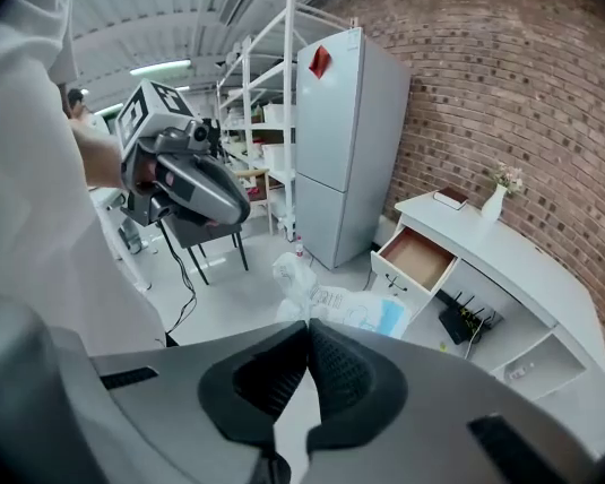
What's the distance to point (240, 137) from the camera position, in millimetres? Roughly 2934 millimetres from the viewpoint.
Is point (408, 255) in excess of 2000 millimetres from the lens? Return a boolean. False
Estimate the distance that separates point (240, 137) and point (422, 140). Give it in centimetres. Approximately 314.3 centimetres.
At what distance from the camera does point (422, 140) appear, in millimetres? 1004 millimetres.
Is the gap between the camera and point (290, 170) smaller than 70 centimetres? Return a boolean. False
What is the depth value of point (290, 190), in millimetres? 1478 millimetres or so.
